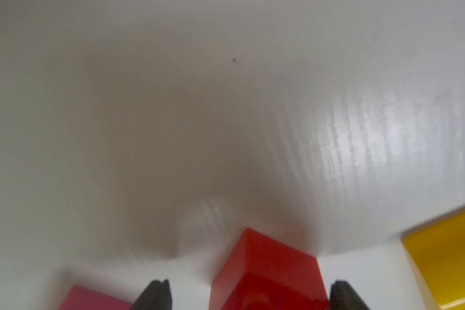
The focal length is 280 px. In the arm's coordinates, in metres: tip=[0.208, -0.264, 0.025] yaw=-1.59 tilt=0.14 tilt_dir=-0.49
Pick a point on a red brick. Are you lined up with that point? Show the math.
Red brick: at (266, 300)
Going straight down, the gripper lands at: (249, 295)
Gap right in the picture ≈ 0.005 m
Gap up in the picture ≈ 0.009 m
Picture right, in the arm's axes = (cos(yaw), sin(yaw)) = (cos(-1.59), sin(-1.59)) = (-0.019, -1.000)
Picture up, in the arm's axes = (-sin(yaw), cos(yaw)) = (1.000, -0.019)
Move = gap right × picture right + gap up × picture up = 0.005 × (-0.019, -1.000) + 0.009 × (1.000, -0.019) = (0.009, -0.005) m
Target = tip + move = (0.208, -0.264) + (0.009, -0.005) = (0.217, -0.269) m
Length of the move = √(0.009² + (-0.005)²) = 0.010 m
Lined up (within 0.02 m)? 0.010 < 0.02, so yes
